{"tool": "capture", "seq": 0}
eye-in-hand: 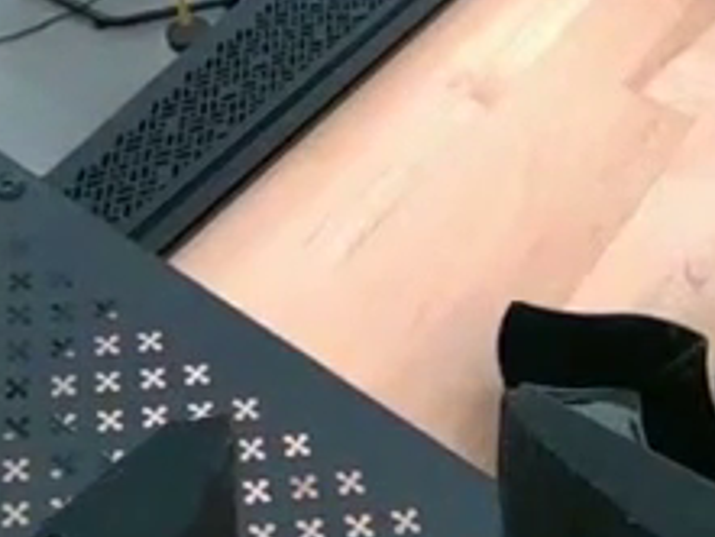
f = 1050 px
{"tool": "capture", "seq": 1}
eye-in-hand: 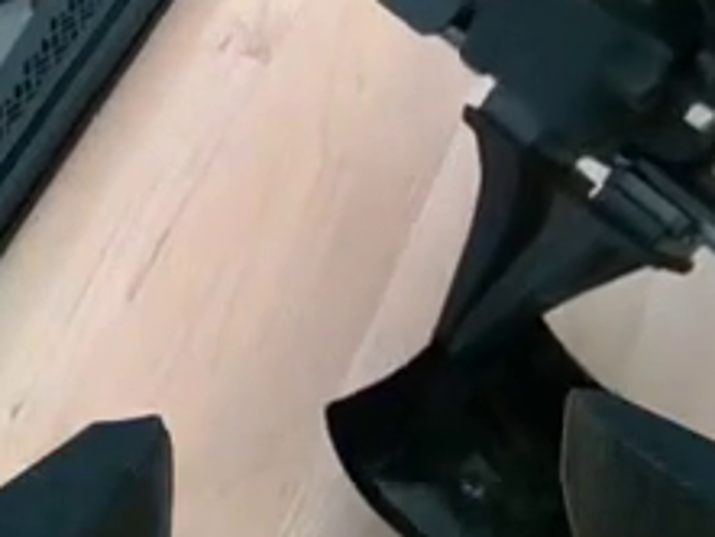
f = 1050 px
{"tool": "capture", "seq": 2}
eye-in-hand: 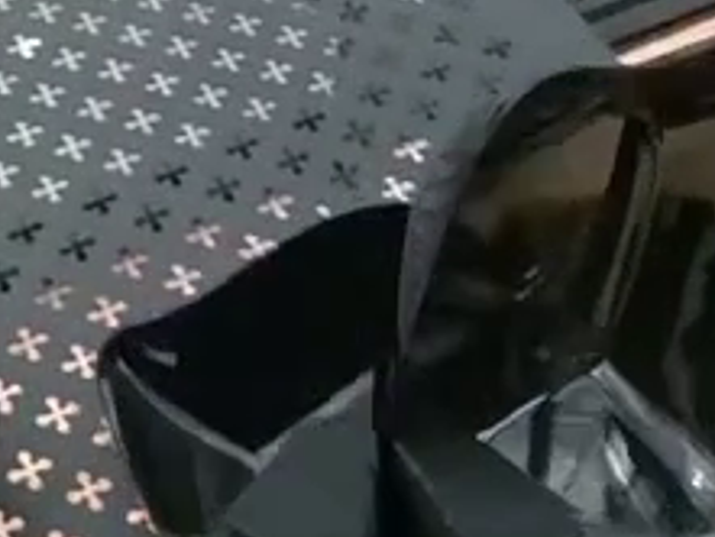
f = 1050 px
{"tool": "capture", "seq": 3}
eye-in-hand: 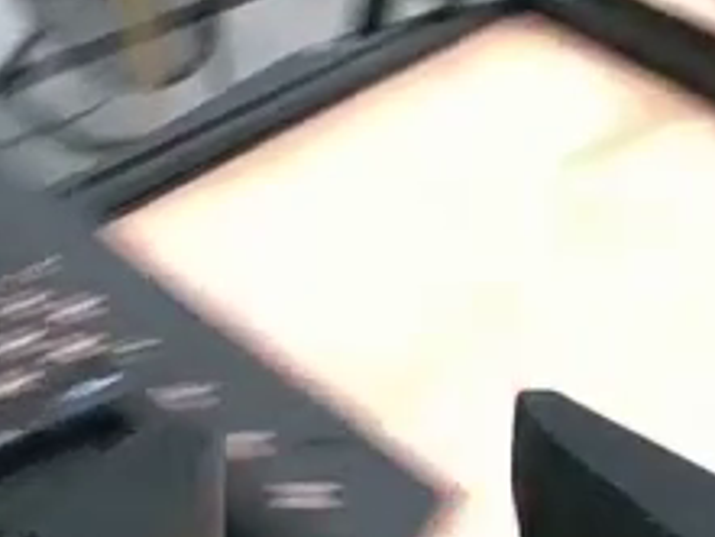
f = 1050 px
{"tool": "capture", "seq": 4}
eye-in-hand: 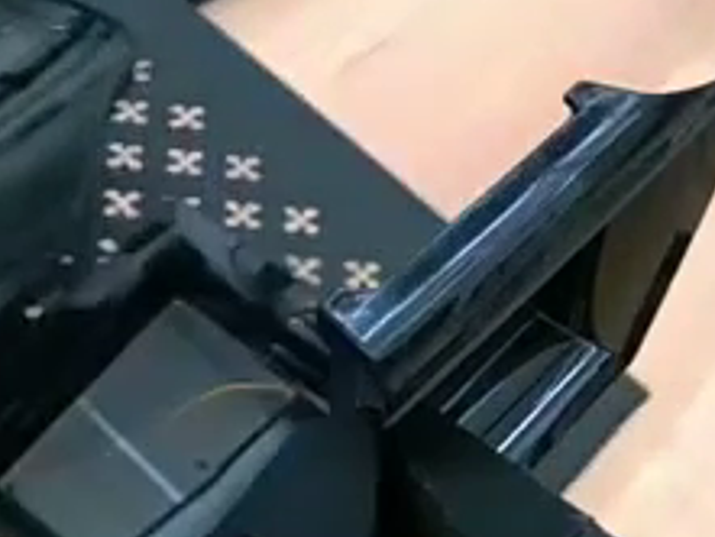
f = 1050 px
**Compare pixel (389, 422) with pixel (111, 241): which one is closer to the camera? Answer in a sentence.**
Between pixel (389, 422) and pixel (111, 241), the one that comes first in depth is pixel (389, 422).

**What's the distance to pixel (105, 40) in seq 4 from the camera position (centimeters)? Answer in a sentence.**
Pixel (105, 40) in seq 4 has a depth from the camera of 17.2 centimeters.

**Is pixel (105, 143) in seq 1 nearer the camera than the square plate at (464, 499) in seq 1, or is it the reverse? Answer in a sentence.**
From the camera's viewpoint, the closer of pixel (105, 143) in seq 1 and the square plate at (464, 499) in seq 1 is the square plate at (464, 499) in seq 1.

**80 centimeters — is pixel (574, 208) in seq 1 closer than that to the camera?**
Yes.

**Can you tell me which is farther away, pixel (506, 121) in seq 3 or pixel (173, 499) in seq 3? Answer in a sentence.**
Comparing pixel (506, 121) in seq 3 with pixel (173, 499) in seq 3, the object at greater depth is pixel (506, 121) in seq 3.

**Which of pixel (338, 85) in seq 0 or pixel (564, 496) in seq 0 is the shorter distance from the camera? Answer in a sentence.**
Between pixel (338, 85) in seq 0 and pixel (564, 496) in seq 0, the one closer to the camera is pixel (564, 496) in seq 0.

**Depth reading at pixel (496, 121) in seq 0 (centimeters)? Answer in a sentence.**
Pixel (496, 121) in seq 0 is at a depth of 57.3 centimeters.

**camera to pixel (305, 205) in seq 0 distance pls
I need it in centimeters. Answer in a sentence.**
Seen from the camera, pixel (305, 205) in seq 0 lies at a depth of 51.6 centimeters.

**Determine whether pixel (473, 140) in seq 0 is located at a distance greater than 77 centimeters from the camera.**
No.

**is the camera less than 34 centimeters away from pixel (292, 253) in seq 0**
No.

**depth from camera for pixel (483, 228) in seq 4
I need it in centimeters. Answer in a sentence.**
In camera coordinates, pixel (483, 228) in seq 4 has a depth of 11.0 centimeters.

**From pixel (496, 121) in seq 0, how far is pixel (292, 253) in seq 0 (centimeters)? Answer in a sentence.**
From pixel (496, 121) in seq 0 to pixel (292, 253) in seq 0 it is 15.0 centimeters.

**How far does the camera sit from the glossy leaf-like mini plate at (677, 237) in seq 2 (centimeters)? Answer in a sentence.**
The range from the camera to the glossy leaf-like mini plate at (677, 237) in seq 2 is 13.2 centimeters.

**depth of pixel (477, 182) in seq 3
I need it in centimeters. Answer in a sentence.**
The camera's distance to pixel (477, 182) in seq 3 comes out to 55.7 centimeters.

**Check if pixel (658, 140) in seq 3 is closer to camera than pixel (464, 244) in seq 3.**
No.

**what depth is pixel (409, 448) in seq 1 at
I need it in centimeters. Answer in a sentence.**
Relative to the camera, pixel (409, 448) in seq 1 sits at a depth of 36.0 centimeters.

